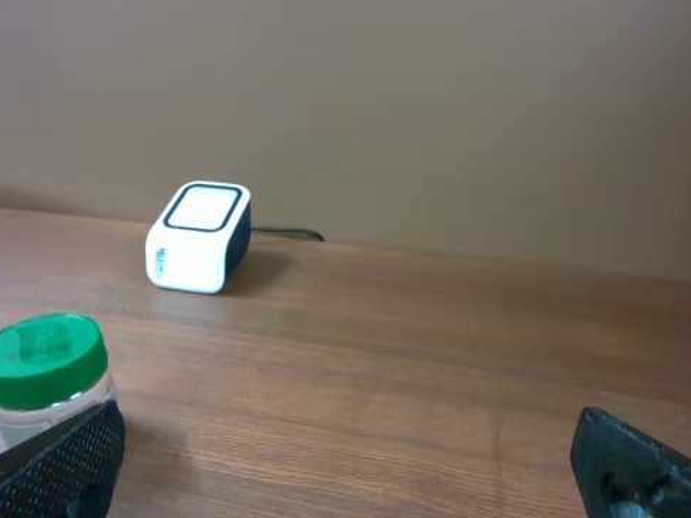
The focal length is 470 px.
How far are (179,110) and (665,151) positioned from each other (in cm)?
59.6

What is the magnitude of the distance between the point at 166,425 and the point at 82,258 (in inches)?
12.83

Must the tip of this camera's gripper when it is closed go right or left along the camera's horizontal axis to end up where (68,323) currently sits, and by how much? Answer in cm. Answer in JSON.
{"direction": "left", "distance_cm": 17.6}

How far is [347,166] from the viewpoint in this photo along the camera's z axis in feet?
1.975

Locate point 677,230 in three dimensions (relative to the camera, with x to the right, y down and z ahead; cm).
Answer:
(41.3, -3.5, 57.2)

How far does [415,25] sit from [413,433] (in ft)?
1.405

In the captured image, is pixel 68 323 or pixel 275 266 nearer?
pixel 68 323

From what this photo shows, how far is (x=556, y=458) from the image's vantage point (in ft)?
1.069

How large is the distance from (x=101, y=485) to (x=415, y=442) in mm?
278

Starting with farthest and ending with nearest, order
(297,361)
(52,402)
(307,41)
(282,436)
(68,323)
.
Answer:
(307,41) → (297,361) → (282,436) → (68,323) → (52,402)

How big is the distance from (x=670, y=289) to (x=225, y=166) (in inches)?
23.20

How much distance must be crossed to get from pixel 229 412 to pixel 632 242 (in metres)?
0.528

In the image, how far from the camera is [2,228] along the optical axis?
2.097 feet

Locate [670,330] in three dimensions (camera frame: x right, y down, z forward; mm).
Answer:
(342, 75, 485)

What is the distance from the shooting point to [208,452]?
316 mm

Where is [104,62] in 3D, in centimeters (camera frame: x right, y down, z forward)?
(-30.7, -25.1, 59.2)

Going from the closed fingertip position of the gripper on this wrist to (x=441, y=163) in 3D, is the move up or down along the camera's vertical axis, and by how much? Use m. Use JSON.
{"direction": "up", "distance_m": 0.154}

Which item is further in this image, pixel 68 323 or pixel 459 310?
pixel 459 310

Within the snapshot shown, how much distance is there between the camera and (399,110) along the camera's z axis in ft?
1.840

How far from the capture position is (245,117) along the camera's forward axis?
0.595 m

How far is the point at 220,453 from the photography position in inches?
12.40

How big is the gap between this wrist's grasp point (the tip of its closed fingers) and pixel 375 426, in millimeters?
267

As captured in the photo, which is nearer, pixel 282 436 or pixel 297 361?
pixel 282 436

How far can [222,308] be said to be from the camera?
1.582ft

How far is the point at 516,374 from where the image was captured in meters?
0.408

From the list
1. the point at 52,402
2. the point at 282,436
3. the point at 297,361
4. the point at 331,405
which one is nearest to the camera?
the point at 52,402

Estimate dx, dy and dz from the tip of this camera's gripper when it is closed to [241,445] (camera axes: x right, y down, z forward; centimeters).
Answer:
(-7.2, 9.4, 22.7)
